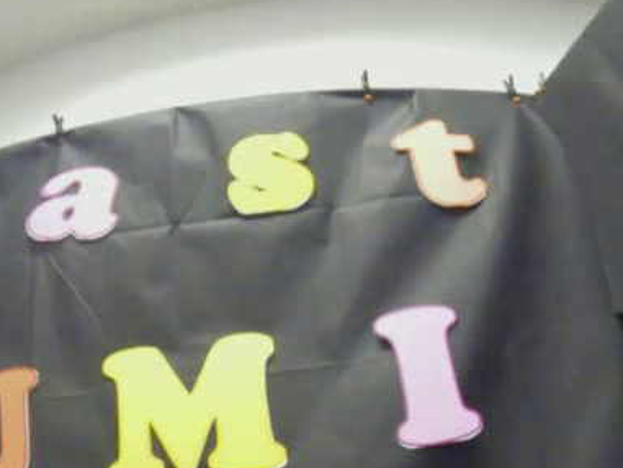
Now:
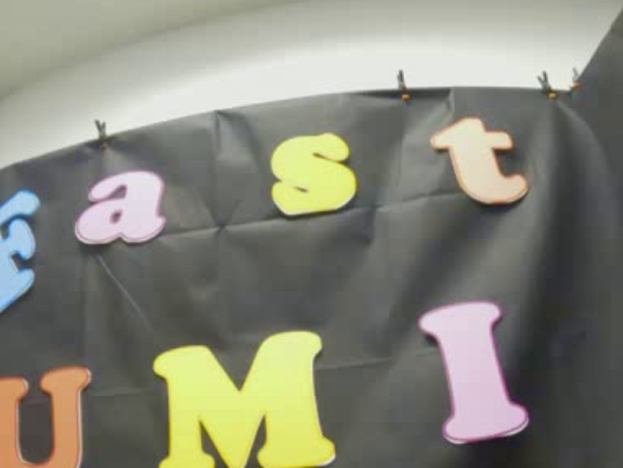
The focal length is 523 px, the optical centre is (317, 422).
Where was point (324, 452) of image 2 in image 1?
[276, 457]
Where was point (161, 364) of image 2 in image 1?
[110, 365]
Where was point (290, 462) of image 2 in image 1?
[241, 466]
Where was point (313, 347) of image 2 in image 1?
[265, 350]
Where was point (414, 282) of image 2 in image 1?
[369, 284]
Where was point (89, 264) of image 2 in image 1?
[39, 261]
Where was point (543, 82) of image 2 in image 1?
[509, 86]
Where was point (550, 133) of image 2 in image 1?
[512, 137]
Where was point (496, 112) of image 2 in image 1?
[459, 114]
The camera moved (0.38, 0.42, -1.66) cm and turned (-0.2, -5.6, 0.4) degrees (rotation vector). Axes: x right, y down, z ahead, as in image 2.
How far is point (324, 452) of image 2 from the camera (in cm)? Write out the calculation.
Match in image 1: (276, 457)
Lens distortion: small
Corrected for the turn = (276, 457) rotated by (0.2, 5.6, -0.4) degrees = (327, 455)
Parallax in x = 327 - 324 = 3 px, too small to triangulate
Depth: about 99.0 cm
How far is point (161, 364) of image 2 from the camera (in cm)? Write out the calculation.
Match in image 1: (110, 365)
Lens distortion: too large to triangulate
Depth: about 106.5 cm
